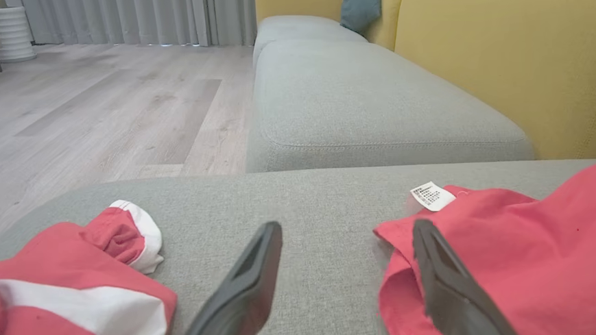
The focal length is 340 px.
The depth of the garment at (591,270) is 166 mm.
The garment at (591,270) lies at a distance from the surface at (12,209) of about 1289 mm.
Looking through the camera, the wooden floor at (77,112) is about 1748 mm away.
Depth-wise, of the surface at (441,122) and the surface at (380,8), the nearer is the surface at (441,122).
Measured from the camera, the surface at (361,107) is 660 mm away.
